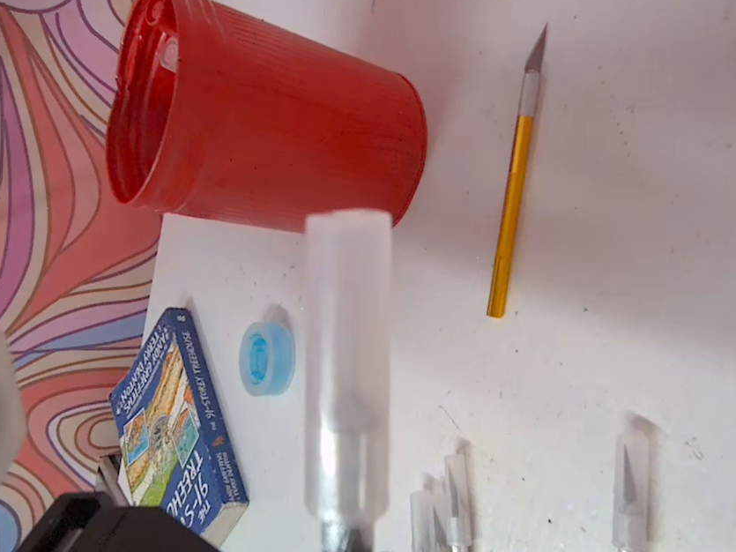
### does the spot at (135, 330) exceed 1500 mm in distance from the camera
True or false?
False.

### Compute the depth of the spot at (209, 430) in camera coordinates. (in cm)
49.3 cm.

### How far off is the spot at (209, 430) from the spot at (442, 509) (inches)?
9.6 in.

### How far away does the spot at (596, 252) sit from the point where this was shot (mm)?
266 mm.

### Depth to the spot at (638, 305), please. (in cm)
25.0 cm.

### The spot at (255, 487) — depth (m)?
0.465 m.

